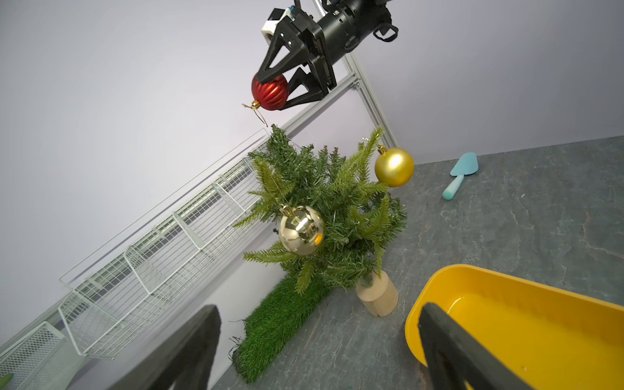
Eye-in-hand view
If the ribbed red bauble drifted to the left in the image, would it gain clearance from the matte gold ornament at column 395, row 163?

yes

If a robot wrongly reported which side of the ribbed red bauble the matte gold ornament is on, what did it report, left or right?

left

